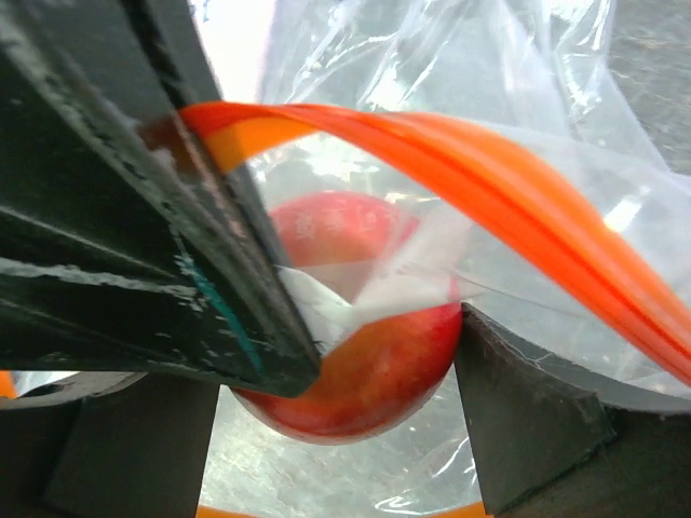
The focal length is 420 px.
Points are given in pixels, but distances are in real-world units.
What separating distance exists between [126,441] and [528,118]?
1.189 ft

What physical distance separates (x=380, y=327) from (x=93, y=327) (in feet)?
0.208

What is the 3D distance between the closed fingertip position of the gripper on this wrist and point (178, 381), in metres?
0.063

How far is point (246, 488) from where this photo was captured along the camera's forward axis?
28.5 centimetres

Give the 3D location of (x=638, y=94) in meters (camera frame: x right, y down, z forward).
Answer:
(0.236, -0.133, 0.335)

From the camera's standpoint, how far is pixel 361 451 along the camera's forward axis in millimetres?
279

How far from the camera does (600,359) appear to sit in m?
0.271

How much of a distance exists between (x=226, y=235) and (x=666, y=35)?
17.66 inches

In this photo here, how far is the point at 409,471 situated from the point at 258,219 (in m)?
0.252

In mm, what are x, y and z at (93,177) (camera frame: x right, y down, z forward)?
(-29, -10, 48)

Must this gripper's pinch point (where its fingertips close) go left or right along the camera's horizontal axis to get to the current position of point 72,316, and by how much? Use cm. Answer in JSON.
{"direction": "left", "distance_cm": 4.2}

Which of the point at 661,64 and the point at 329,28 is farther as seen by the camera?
the point at 329,28

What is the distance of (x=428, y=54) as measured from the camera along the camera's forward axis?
0.390 meters

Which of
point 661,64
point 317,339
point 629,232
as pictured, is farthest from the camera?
point 661,64

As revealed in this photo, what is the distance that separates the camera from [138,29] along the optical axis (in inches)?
1.81

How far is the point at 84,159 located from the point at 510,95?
1.233 ft

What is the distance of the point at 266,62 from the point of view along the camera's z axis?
1.374 ft

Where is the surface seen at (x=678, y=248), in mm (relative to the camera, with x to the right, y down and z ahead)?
(227, -8, 284)

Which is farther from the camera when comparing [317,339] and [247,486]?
[247,486]

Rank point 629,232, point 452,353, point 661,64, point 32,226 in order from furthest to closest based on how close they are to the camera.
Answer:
1. point 661,64
2. point 629,232
3. point 452,353
4. point 32,226

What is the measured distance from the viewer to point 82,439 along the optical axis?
0.207 feet

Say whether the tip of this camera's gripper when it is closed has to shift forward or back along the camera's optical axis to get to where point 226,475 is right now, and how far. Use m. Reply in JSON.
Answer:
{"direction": "forward", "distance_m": 0.141}

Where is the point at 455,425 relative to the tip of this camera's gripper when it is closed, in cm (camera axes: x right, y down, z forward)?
(7.4, 9.1, 12.5)

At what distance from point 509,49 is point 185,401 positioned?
1.298 feet

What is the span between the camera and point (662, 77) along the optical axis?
0.337 metres

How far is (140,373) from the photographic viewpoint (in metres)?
0.082
